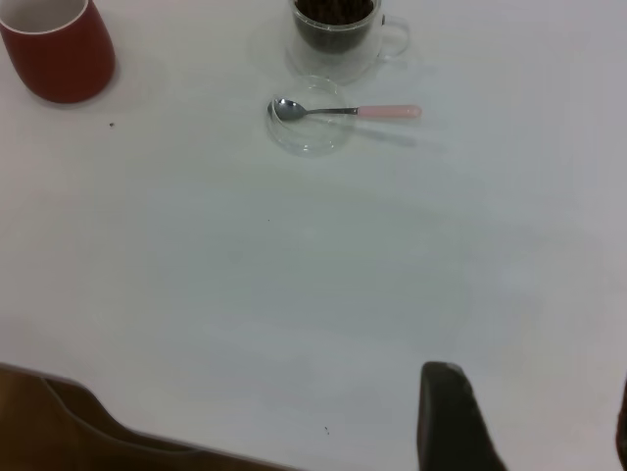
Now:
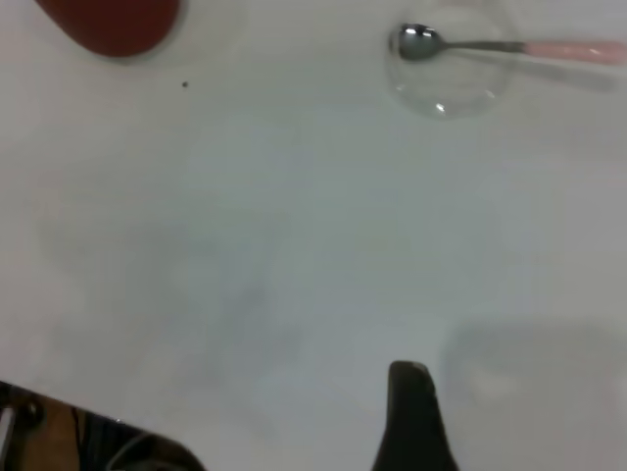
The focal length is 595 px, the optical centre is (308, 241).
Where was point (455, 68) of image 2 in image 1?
[313, 125]
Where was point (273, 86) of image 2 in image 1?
[183, 131]
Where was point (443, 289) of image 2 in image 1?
[309, 261]
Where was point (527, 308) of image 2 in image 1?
[368, 271]
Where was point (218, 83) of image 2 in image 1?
[140, 128]
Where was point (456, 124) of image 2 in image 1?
[315, 158]
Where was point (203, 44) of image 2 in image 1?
[129, 104]
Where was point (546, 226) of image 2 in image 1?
[378, 219]
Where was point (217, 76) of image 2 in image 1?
[139, 123]
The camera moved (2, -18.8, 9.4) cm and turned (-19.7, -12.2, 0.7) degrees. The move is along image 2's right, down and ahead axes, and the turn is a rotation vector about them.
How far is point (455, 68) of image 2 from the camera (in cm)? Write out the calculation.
Same point in image 1: (313, 125)
Lens distortion: small
Without the rotation = (313, 125) rotated by (19.7, 12.2, -0.7) degrees = (450, -121)
Parallax in y = -121 − 68 = -189 px
Pixels from centre = -121 − 241 = -362 px
Depth = (focal length × move down − pixels from centre × move ahead) ÷ parallax = (595 × (-18.8) − (-362) × 9.4) ÷ (-189) = (-11186 − (-3402.8)) ÷ (-189) = -7783.2 ÷ (-189) = 41.2 cm
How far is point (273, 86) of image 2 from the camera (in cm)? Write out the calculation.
Same point in image 1: (183, 131)
Lens distortion: small
Without the rotation = (183, 131) rotated by (19.7, 12.2, -0.7) degrees = (302, -99)
Parallax in y = -99 − 86 = -185 px
Pixels from centre = -99 − 241 = -340 px
Depth = (focal length × move down − pixels from centre × move ahead) ÷ parallax = (595 × (-18.8) − (-340) × 9.4) ÷ (-185) = (-11186 − (-3196)) ÷ (-185) = -7990 ÷ (-185) = 43.2 cm
